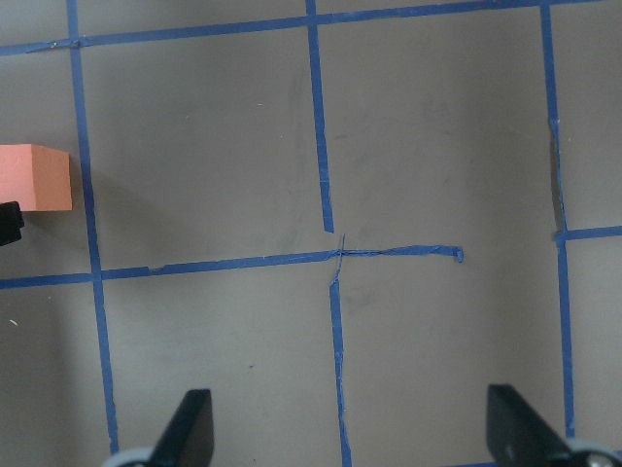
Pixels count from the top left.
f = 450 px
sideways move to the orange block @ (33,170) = left by 26 centimeters
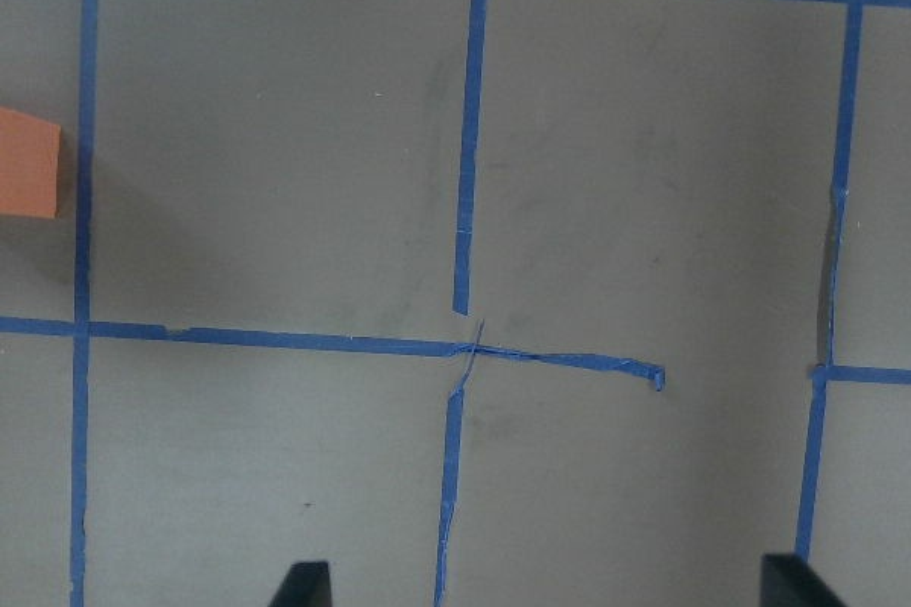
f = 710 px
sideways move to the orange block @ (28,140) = left by 29 centimeters
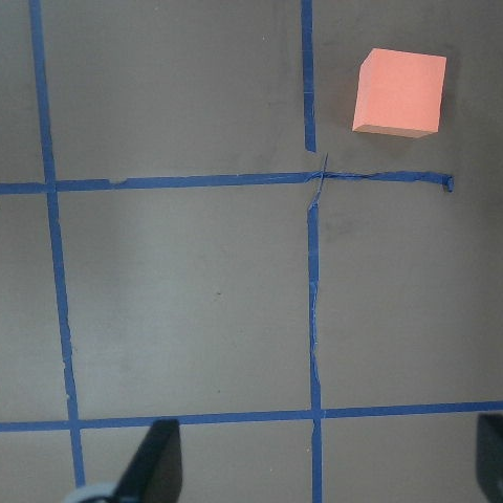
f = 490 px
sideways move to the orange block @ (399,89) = right by 7 centimeters
